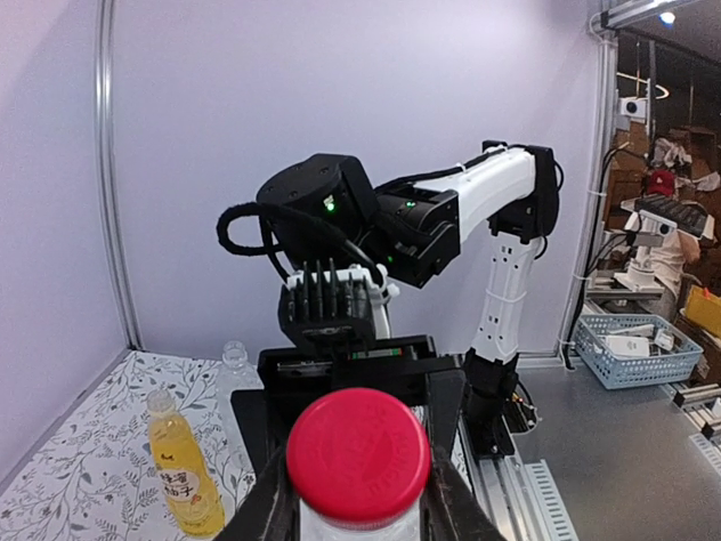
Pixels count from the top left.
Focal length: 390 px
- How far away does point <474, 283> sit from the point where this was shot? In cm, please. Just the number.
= 79.5
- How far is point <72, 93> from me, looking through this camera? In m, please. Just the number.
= 0.565
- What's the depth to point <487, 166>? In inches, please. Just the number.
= 14.8
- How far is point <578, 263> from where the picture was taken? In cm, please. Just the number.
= 74.3
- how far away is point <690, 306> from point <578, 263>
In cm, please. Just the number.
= 97.1
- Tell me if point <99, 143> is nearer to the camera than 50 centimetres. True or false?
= False.
